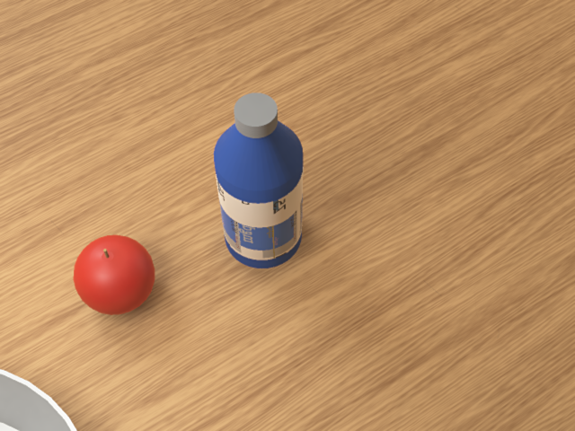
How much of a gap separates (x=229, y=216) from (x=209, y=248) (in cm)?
7.0

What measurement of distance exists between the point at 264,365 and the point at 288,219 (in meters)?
0.117

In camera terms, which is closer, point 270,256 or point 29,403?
point 29,403

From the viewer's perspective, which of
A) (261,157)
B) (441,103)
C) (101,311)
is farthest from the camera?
(441,103)

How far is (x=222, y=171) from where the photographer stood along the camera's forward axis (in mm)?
604

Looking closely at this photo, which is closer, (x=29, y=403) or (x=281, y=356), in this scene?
(x=29, y=403)

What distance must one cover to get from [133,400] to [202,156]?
0.235 meters

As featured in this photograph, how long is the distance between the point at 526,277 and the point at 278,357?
0.716 feet

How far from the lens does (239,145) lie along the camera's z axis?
587mm

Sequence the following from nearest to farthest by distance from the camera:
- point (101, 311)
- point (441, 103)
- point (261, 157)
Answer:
1. point (261, 157)
2. point (101, 311)
3. point (441, 103)

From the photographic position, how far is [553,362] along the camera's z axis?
2.136 ft

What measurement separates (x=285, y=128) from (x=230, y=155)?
4.5 cm

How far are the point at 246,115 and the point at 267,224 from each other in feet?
0.339

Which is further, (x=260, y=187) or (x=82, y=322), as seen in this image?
(x=82, y=322)

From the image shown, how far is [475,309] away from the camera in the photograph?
2.218 ft

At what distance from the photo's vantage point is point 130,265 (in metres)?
0.638

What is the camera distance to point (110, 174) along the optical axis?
2.459ft

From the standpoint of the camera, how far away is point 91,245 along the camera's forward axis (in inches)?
25.53

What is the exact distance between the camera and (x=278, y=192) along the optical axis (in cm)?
60.6

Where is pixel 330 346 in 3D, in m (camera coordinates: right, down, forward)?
(0.034, 0.104, 0.660)

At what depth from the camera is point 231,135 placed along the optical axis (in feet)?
1.949

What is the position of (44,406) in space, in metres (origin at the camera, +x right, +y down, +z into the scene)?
(-0.174, 0.137, 0.595)

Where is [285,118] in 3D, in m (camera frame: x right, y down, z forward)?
(-0.002, -0.092, 0.783)
